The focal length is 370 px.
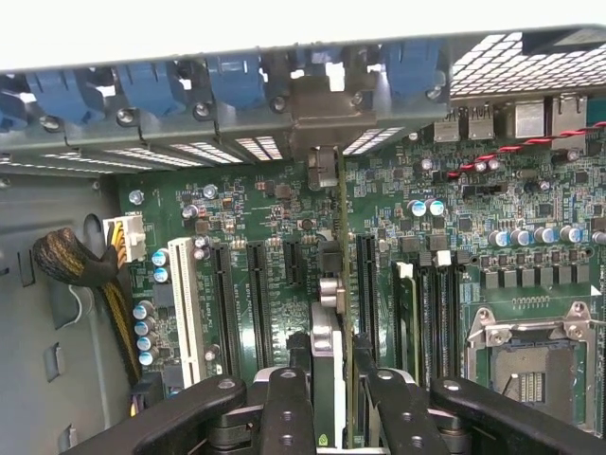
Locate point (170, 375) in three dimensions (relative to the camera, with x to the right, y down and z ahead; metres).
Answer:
(-0.076, 0.084, 0.216)

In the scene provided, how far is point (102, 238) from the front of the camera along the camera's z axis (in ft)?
0.660

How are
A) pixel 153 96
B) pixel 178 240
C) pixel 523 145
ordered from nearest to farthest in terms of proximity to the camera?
1. pixel 153 96
2. pixel 523 145
3. pixel 178 240

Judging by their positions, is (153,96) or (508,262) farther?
(508,262)

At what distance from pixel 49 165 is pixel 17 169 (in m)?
0.011

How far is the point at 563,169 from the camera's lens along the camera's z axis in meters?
0.209

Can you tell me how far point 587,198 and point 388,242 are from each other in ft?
0.382

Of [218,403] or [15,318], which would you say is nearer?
[218,403]

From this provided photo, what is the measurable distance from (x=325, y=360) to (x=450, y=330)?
11.4 cm

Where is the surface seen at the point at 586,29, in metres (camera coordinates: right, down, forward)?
(0.051, -0.036, 0.066)

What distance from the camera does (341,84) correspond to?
0.097 meters

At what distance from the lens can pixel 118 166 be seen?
165mm

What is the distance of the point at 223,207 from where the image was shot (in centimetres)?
20.9

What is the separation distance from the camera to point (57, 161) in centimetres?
12.7

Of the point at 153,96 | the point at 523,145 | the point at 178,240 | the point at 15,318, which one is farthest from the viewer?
the point at 178,240

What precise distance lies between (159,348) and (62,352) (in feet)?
0.199

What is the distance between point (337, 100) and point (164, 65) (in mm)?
43

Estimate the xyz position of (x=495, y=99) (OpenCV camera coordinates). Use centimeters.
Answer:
(9.1, -6.2, 17.3)

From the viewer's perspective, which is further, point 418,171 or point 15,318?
point 418,171

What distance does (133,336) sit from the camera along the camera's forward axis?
0.210 metres

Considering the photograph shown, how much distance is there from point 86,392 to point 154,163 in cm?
11.6

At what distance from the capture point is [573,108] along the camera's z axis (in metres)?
0.177

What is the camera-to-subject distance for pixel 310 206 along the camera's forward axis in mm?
210
